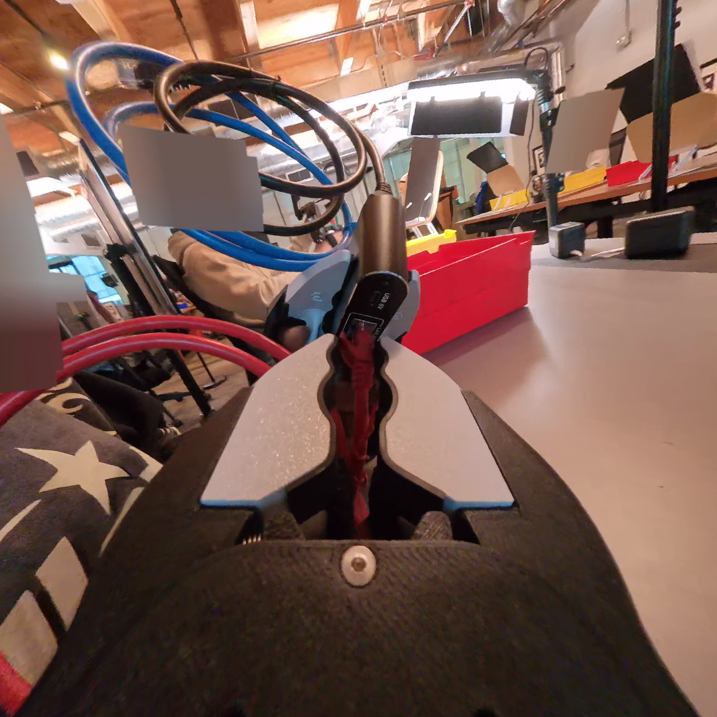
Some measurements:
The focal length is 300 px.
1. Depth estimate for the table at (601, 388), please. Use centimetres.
Approximately 24.4 centimetres
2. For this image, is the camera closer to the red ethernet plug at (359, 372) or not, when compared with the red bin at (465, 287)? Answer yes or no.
Yes
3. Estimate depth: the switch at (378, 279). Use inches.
Approximately 4.6 inches
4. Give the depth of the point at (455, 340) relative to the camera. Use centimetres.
Approximately 41.4 centimetres
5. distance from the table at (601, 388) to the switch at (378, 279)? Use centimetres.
Approximately 23.5 centimetres
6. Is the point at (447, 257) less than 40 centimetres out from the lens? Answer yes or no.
No
